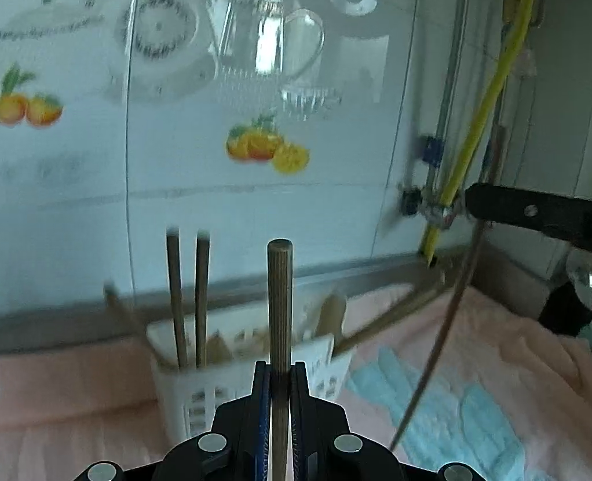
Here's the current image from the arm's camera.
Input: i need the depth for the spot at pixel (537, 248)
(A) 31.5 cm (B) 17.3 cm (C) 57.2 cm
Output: (C) 57.2 cm
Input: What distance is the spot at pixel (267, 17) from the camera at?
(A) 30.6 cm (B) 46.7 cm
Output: (A) 30.6 cm
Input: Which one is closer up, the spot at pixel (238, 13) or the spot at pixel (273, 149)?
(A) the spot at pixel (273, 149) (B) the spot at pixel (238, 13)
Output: (B) the spot at pixel (238, 13)
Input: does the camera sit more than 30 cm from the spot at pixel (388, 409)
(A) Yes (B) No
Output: (A) Yes
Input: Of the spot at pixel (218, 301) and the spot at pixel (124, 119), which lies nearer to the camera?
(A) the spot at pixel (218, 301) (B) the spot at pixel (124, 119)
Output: (B) the spot at pixel (124, 119)
